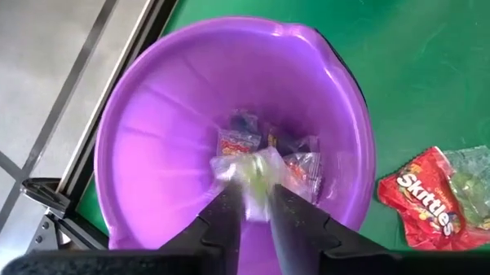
closest to claw, the red candy packet at 414,191 or the purple cup at 258,65	purple cup
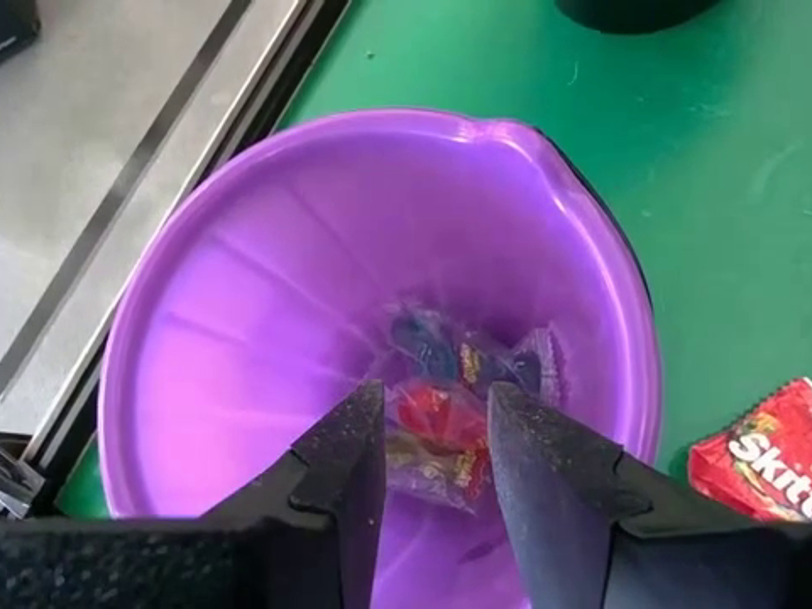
closest to claw, the orange-red candy wrapper at 765,466 or the purple cup at 386,208	purple cup
